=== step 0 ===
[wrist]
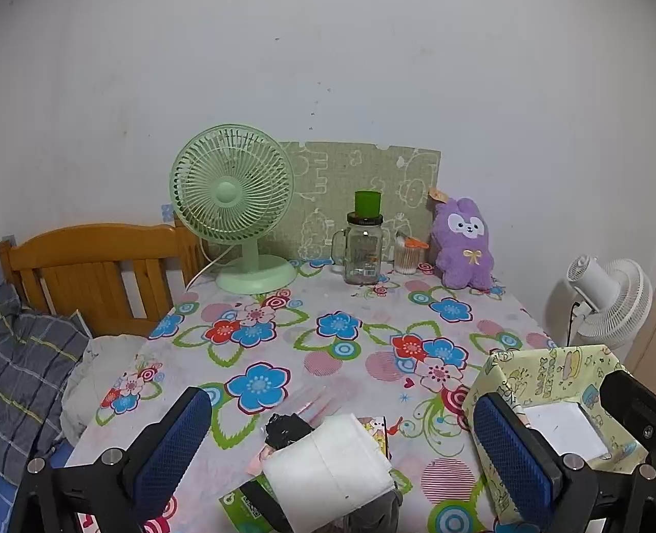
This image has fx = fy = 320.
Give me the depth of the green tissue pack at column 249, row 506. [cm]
Around 19.8 centimeters.
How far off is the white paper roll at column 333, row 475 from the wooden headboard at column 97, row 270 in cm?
Around 89.3 centimeters.
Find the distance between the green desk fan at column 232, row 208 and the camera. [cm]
Around 50.2 centimeters.
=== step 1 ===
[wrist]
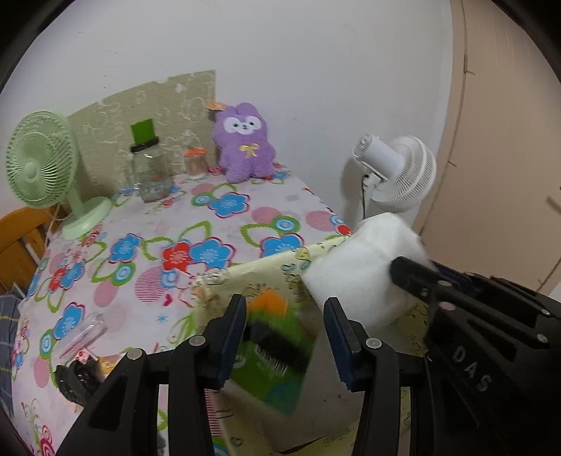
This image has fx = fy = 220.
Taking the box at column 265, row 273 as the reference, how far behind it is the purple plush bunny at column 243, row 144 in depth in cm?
Around 28.0 centimeters.
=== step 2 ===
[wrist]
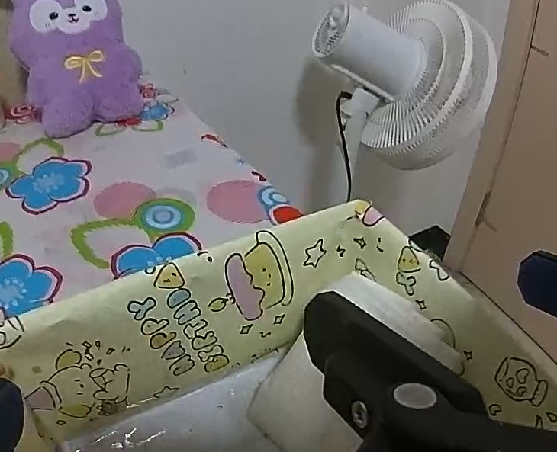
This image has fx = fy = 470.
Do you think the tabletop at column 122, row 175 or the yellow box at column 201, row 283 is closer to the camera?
The yellow box.
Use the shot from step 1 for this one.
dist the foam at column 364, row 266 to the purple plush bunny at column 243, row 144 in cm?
Around 41.8 centimeters.
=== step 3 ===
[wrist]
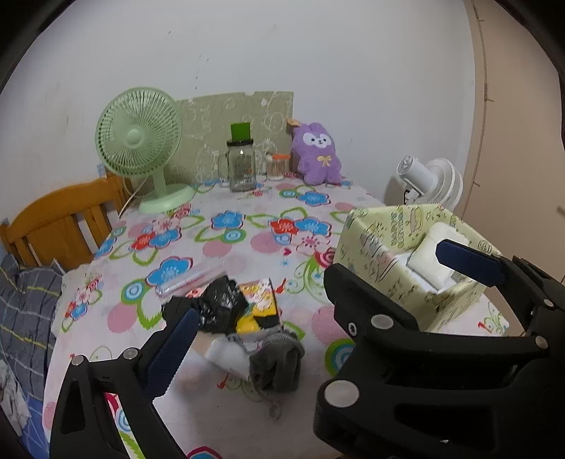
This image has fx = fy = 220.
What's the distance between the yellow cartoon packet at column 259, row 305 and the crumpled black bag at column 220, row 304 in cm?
Around 4.8 centimeters.
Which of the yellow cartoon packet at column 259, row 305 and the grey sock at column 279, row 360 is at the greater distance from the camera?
The yellow cartoon packet.
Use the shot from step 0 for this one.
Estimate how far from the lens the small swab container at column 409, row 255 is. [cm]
Around 68.3 centimeters.
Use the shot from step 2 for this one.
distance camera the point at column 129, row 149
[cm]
Around 44.9 centimeters.
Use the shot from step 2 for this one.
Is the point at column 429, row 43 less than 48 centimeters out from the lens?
Nope.
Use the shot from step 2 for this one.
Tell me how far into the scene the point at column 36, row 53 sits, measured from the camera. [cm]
Around 44.1 centimeters.
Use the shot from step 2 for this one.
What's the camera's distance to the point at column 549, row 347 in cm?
Around 118.1 centimeters.
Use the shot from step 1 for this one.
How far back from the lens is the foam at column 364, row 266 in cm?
Around 14.0 centimeters.
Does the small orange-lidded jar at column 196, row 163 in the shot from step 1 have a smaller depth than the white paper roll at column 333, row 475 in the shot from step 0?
Nope.
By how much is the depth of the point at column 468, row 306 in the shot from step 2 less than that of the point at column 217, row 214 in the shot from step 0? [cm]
32.3 centimeters.
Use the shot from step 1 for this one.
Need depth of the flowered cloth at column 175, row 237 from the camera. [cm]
Around 33.3 centimeters.
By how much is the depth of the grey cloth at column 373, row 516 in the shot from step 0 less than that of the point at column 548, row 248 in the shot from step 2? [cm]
90.3 centimeters.
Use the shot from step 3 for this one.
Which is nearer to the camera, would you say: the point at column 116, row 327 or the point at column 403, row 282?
The point at column 403, row 282.
